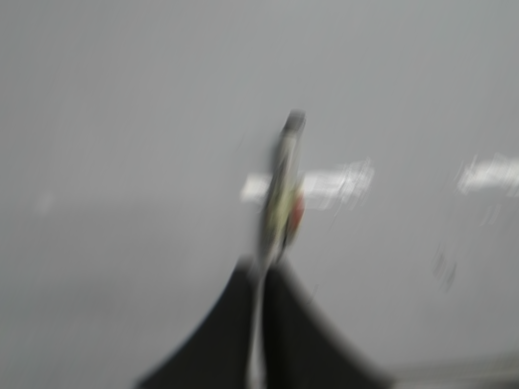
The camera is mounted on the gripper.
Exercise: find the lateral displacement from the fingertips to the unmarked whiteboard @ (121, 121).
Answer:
left by 0.108 meters
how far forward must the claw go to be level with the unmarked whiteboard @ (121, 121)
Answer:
0.223 meters
